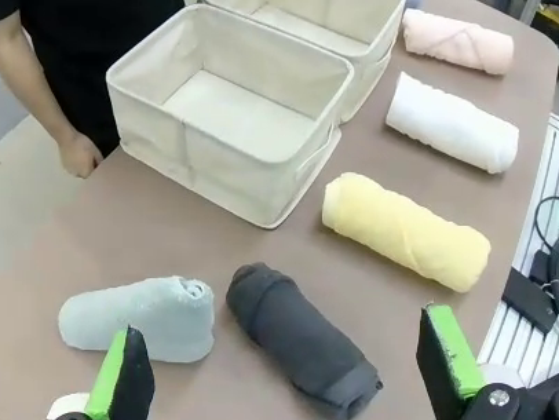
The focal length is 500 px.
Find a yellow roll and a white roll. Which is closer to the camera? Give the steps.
Yellow roll: at (445, 251), depth ≈ 56.6 cm
White roll: at (442, 120), depth ≈ 69.4 cm
Compare the depths: 56.6 < 69.4
Closer: yellow roll
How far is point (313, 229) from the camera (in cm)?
66.9
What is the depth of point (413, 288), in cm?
61.7
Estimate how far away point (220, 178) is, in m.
0.635
